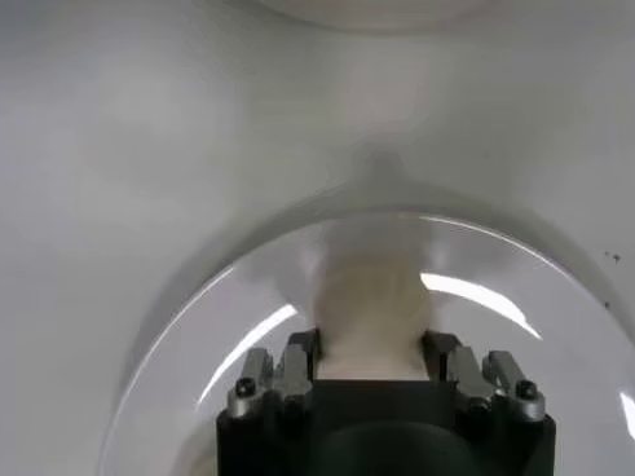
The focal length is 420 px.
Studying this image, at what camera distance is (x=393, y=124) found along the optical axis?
0.257 m

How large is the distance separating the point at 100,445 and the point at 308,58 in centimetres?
25.9

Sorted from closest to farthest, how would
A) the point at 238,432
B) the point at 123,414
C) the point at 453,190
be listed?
1. the point at 238,432
2. the point at 123,414
3. the point at 453,190

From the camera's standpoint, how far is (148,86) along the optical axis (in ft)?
0.866

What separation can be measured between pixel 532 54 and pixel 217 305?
24.4 cm

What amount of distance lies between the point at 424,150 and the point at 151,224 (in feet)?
0.557

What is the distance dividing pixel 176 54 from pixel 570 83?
0.808 ft

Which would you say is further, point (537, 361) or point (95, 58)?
point (95, 58)

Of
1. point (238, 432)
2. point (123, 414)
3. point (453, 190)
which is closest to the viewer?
point (238, 432)

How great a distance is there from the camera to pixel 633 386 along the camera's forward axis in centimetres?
22.9

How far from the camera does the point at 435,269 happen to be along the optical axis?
9.31 inches

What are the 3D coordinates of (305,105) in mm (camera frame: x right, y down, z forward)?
(-7, -81, 260)

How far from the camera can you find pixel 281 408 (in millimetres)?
144

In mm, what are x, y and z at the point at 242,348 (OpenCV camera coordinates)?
(-41, 61, 238)

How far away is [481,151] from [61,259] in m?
0.260

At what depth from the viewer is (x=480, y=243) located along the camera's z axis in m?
0.230

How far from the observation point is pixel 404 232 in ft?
0.763

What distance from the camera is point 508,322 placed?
9.38 inches

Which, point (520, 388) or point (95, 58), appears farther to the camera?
point (95, 58)

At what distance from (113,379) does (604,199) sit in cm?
31.6

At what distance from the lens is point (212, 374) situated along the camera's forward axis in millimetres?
236

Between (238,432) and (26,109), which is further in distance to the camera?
(26,109)

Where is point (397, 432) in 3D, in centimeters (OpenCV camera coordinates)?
(2.5, 6.0, 12.9)
